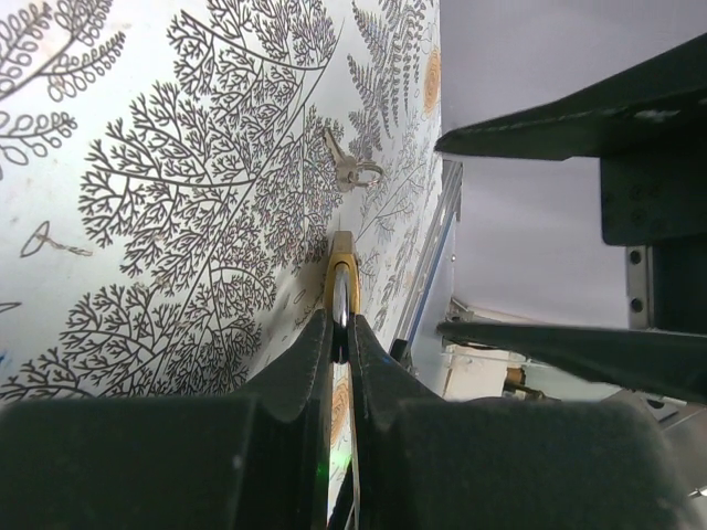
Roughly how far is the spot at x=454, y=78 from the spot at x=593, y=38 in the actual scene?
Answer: Somewhere around 98 millimeters.
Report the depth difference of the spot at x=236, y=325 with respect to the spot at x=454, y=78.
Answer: Depth difference is -218 millimeters.
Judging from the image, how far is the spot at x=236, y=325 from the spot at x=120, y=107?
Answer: ~67 millimeters
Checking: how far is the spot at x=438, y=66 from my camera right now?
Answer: That's 287 millimeters.
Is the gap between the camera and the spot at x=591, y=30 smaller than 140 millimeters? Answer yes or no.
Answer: no
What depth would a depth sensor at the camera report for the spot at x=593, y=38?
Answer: About 291 millimeters from the camera.
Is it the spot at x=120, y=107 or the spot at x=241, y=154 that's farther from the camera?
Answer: That would be the spot at x=241, y=154.
